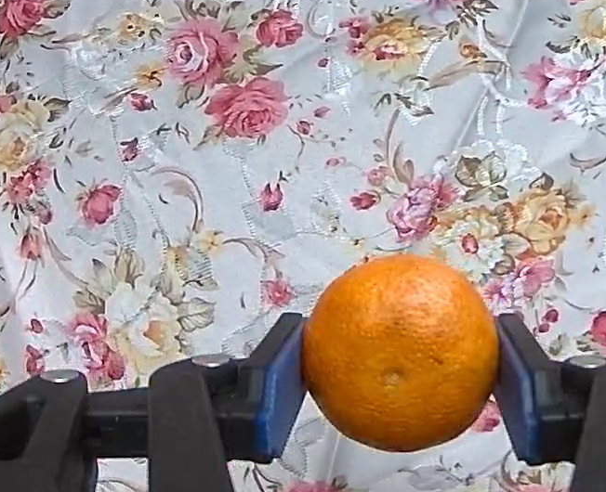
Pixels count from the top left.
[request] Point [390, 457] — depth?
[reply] Around 0.240 meters.
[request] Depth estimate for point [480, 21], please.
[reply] The camera is 0.253 meters from point [480, 21].
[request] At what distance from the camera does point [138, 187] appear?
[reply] About 0.254 meters from the camera.
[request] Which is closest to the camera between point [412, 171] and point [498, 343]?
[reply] Point [498, 343] is the nearer one.
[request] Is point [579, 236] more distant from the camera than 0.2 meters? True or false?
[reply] true
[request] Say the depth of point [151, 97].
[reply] I'd estimate 0.257 meters.
